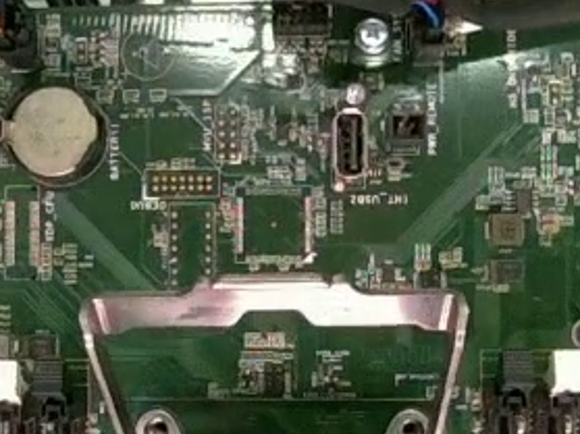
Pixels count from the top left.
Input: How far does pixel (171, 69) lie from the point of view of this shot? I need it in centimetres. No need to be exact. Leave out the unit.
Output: 19
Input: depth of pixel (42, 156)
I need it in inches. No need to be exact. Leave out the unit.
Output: 7
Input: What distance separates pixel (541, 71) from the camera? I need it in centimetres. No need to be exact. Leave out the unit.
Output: 19
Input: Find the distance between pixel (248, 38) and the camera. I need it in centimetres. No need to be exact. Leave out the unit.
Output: 19
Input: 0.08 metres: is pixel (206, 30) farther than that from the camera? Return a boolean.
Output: true
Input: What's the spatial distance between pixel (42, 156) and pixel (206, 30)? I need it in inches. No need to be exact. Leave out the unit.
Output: 2
